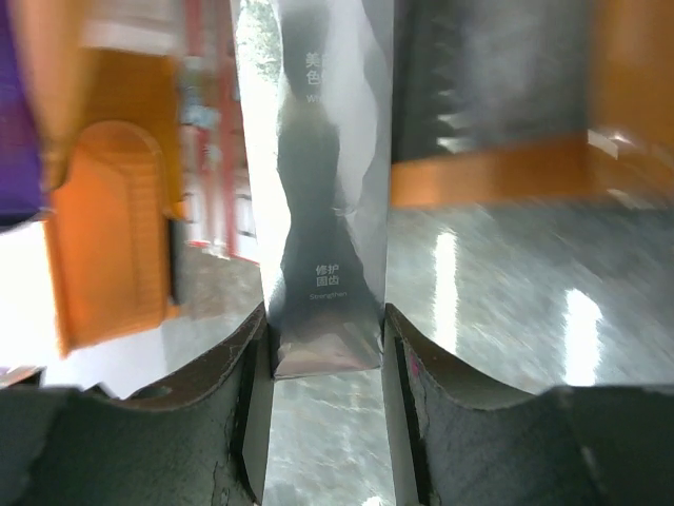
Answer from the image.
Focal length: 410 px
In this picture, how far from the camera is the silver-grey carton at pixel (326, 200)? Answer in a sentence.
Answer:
The camera is 0.111 meters from the silver-grey carton at pixel (326, 200).
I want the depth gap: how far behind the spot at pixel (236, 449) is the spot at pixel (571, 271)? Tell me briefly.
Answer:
About 0.081 meters further away.
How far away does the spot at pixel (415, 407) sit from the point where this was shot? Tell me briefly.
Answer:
About 0.076 meters.
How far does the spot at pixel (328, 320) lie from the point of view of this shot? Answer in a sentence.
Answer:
I'd estimate 0.123 meters.
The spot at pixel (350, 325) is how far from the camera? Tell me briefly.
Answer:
Estimated at 0.125 meters.
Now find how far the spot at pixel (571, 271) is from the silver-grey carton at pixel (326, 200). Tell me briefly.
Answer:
About 0.104 meters, straight-line.
